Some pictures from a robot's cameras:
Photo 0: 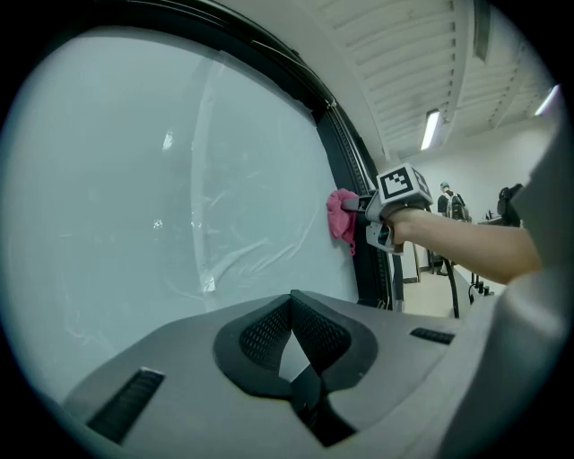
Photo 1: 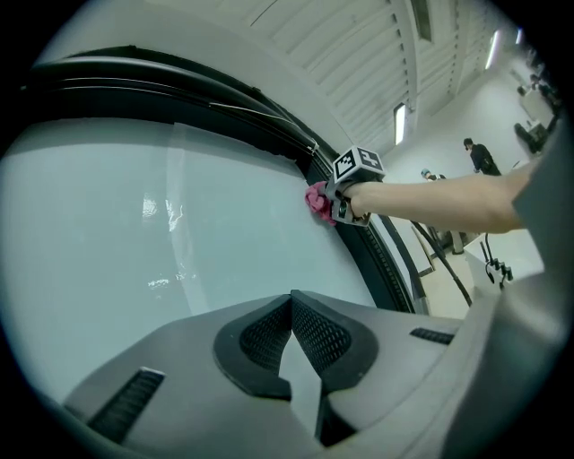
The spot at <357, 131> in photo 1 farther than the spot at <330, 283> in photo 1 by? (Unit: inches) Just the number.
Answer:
64.5
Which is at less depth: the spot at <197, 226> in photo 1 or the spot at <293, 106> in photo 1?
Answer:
spot at <197, 226> in photo 1
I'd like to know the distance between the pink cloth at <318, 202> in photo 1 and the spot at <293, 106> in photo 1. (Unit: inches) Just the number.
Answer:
51.9
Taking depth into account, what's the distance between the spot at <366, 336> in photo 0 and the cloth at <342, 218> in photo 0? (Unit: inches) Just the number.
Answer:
11.8
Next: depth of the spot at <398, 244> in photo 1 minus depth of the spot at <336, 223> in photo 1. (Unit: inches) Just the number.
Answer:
42.9
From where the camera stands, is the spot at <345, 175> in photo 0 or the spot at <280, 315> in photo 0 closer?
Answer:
spot at <280, 315> in photo 0
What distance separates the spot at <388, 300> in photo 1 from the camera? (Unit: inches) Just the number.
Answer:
12.5
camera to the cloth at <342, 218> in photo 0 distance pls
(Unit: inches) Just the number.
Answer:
12.7
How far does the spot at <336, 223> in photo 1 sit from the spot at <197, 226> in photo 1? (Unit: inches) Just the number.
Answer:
14.6
